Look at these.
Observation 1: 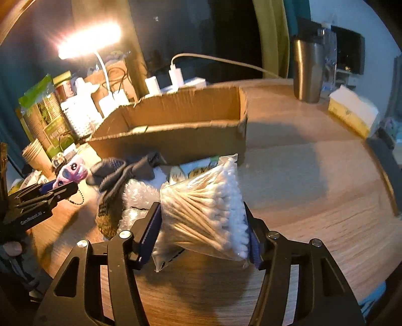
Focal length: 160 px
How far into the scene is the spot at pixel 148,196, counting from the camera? 14.7 centimeters
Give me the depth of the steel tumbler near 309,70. 22.7 centimeters
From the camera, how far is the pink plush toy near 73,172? 17.4 centimeters
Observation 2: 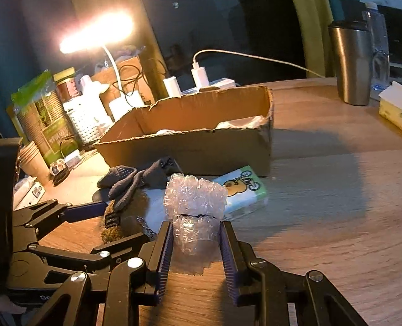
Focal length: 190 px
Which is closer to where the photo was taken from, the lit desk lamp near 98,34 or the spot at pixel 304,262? the spot at pixel 304,262
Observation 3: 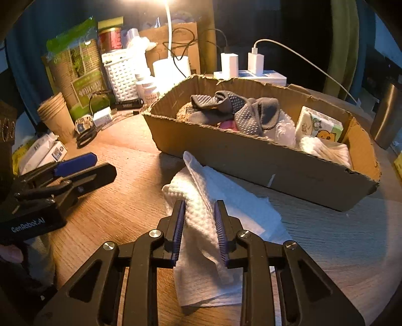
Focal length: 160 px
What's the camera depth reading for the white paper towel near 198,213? 11.6 centimeters
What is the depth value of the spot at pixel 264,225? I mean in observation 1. 8.5 centimeters
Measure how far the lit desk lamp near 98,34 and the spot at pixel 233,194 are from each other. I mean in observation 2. 39.9 centimeters
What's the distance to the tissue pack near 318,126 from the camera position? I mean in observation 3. 15.0 centimeters
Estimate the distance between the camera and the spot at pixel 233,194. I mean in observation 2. 17.2 centimeters
